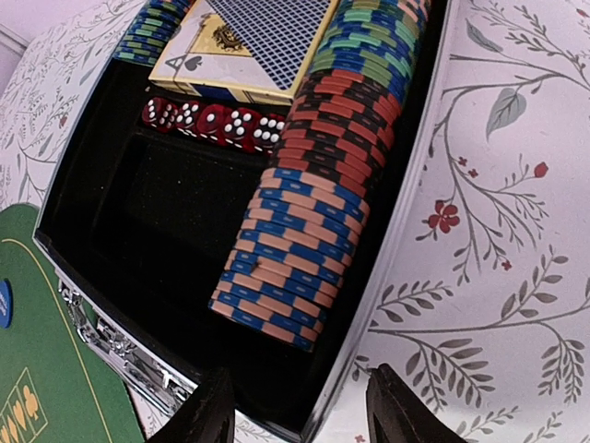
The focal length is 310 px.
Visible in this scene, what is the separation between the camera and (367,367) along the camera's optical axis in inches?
4.45

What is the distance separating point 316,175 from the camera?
9.0cm

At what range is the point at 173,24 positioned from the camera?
154 millimetres

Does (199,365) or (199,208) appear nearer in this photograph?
(199,365)

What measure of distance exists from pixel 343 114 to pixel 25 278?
292 mm

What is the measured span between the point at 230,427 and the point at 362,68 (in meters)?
0.125

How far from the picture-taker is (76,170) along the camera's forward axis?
0.161m

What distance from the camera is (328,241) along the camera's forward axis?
0.089 metres

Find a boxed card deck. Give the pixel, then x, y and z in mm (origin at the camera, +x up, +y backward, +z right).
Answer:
[249, 45], at (81, -130, -22)

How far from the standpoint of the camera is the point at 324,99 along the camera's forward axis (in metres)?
0.094

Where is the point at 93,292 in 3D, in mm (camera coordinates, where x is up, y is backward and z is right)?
(-34, -124, -95)

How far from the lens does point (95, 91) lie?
0.160 m

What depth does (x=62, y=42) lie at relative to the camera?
0.298 m

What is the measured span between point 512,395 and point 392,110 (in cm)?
11.9

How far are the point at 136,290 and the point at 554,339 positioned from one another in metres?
0.187

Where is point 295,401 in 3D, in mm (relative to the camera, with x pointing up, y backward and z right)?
(-59, -91, 0)

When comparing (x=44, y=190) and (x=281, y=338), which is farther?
(x=44, y=190)

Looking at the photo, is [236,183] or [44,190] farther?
[44,190]
